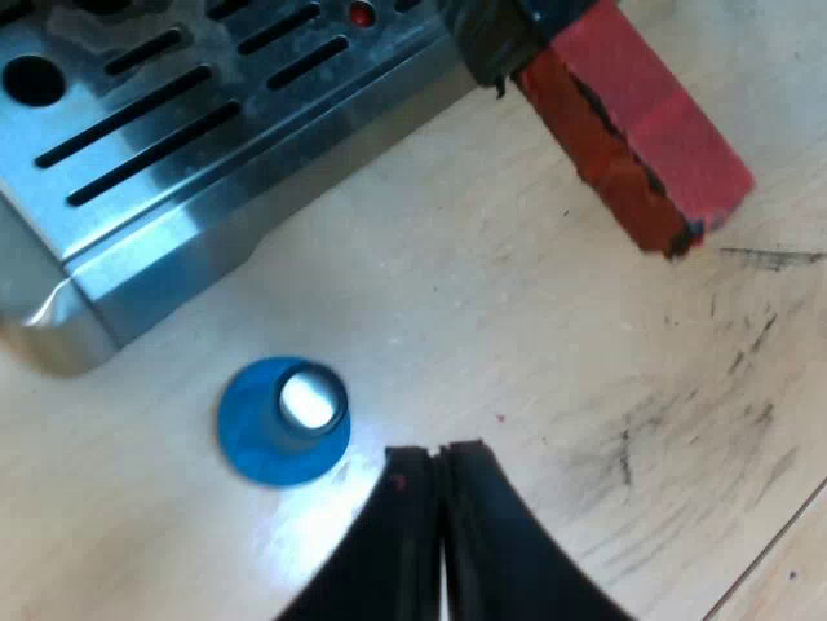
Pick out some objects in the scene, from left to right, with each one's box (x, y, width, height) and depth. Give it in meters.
metal drip tray: [0, 0, 472, 373], 0.260 m
blue round knob: [217, 357, 133, 128], 0.240 m

